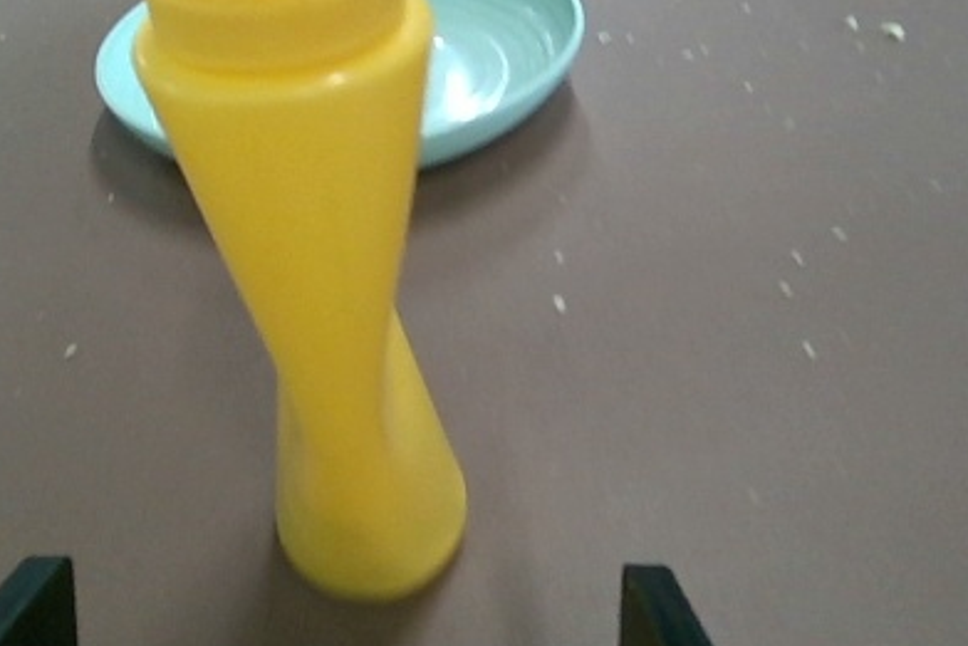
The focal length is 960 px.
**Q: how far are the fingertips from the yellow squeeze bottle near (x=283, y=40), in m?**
0.093 m

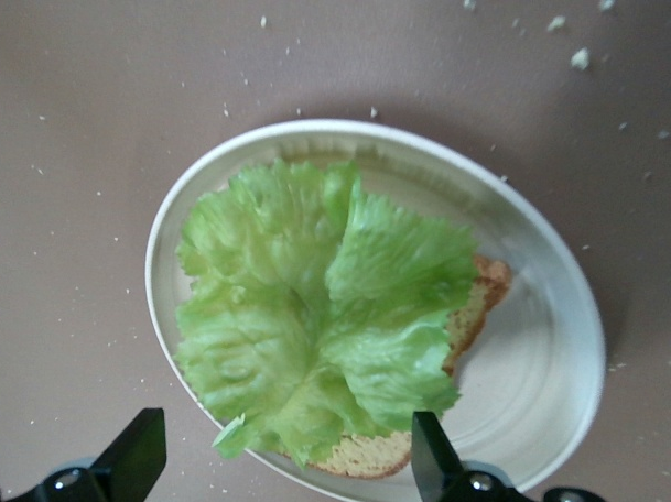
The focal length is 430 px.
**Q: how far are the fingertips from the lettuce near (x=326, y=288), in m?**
0.060 m

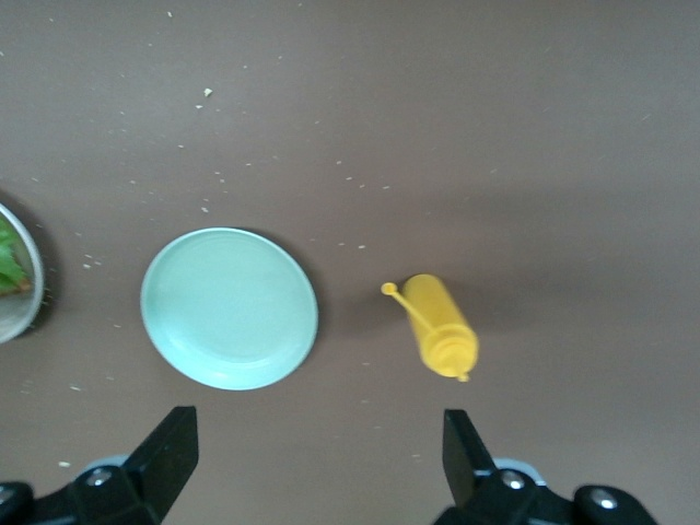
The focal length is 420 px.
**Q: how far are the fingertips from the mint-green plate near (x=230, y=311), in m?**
0.360 m

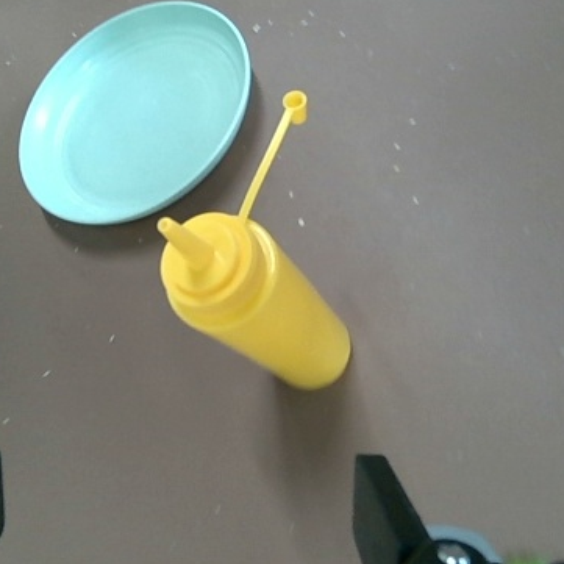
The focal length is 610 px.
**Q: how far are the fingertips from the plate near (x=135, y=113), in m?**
0.360 m

